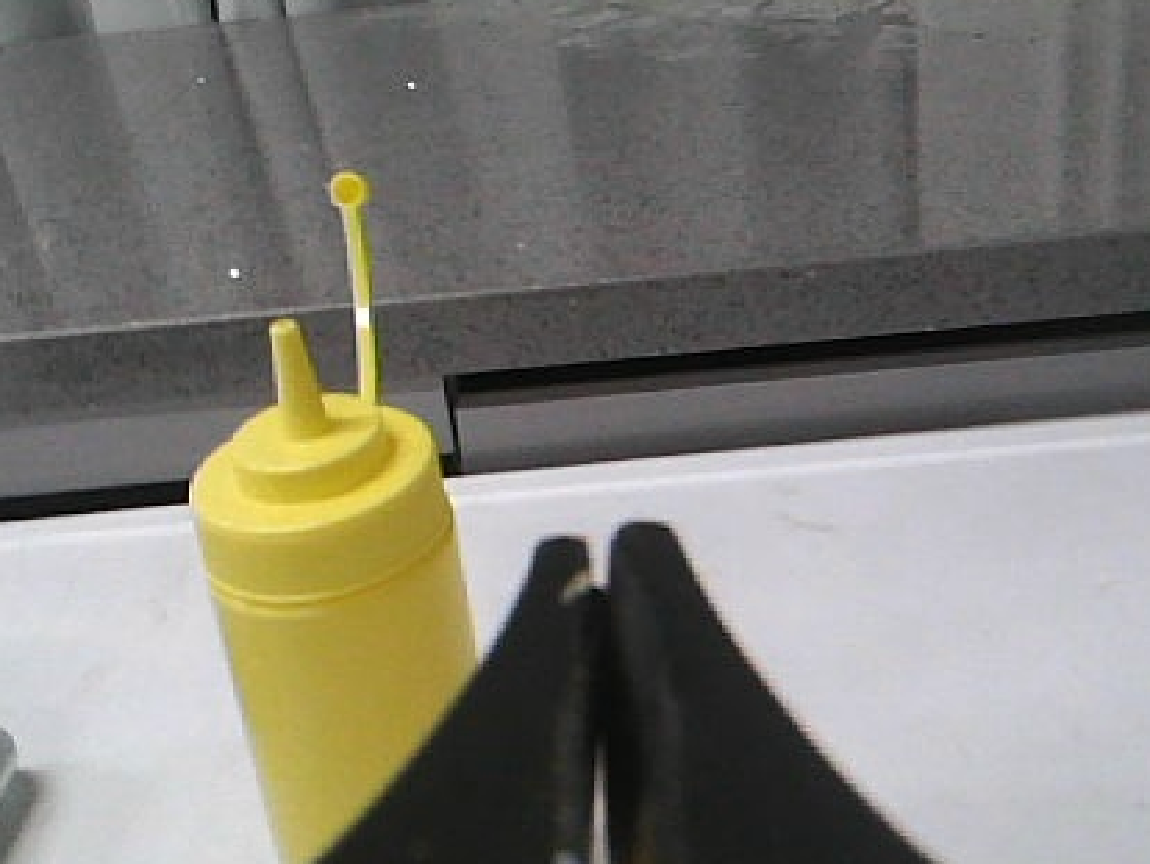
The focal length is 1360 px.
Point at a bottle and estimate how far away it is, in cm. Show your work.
Pixel: (323, 507)
Opposite edges: (216, 604), (456, 542)
Size in the image = √((456 - 216)² + (604 - 542)²) = 248 px
Physical size ≈ 5.9 cm
Distance from the camera = focal length · physical size / size in the image = 1360 · 5.9 / 248 = 32.4 cm
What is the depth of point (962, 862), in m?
0.409
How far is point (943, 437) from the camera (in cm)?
61.7
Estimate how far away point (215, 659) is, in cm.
53.1
